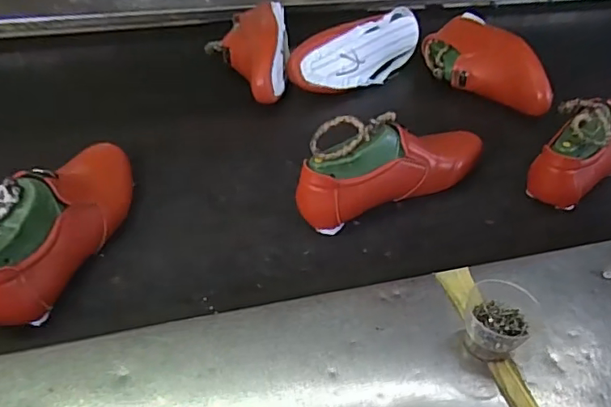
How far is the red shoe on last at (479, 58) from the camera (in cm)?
85.8
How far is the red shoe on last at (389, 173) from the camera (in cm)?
66.6
